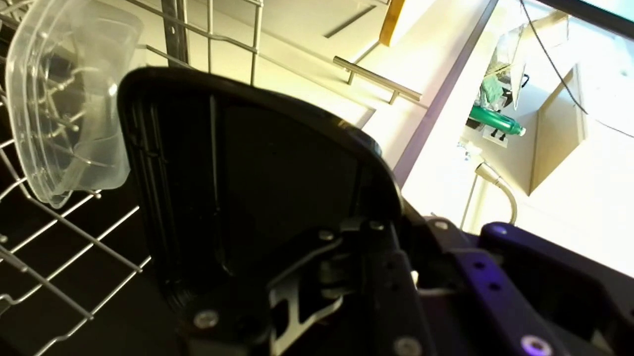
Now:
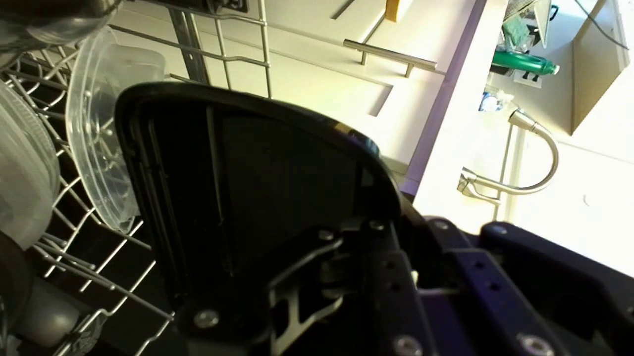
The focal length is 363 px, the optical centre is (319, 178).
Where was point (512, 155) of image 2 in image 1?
[474, 205]
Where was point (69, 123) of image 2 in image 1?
[11, 63]
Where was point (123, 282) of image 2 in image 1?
[40, 268]
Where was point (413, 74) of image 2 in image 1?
[397, 102]
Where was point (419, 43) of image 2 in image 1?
[407, 75]
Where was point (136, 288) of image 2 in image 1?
[56, 276]
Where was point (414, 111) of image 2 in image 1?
[394, 137]
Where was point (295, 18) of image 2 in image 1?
[288, 28]
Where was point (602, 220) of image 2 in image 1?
hidden
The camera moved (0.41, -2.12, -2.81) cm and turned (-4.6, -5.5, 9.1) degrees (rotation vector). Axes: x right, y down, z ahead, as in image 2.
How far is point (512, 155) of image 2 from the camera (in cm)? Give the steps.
Match in image 1: (474, 205)
Lens distortion: small
With the camera's turn undone = (474, 205) rotated by (4.6, 5.5, -9.1) degrees = (517, 148)
Shift in y = 148 - 155 = -7 px, too small to triangulate
Estimated depth ≈ 140.7 cm
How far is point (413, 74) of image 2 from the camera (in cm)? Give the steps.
Match in image 1: (397, 102)
Lens distortion: small
With the camera's turn undone = (397, 102) rotated by (4.6, 5.5, -9.1) degrees = (420, 54)
Shift in y = 54 - 74 = -20 px
Pixels from centre = 54 - 178 = -124 px
Depth = (focal length · move down - pixels from centre · move ahead) / shift = (363 · (-2.12) - (-124) · (-2.81)) / (-20) = (-769.56 - 348.44) / (-20) = -1118 / (-20) = 55.9 cm
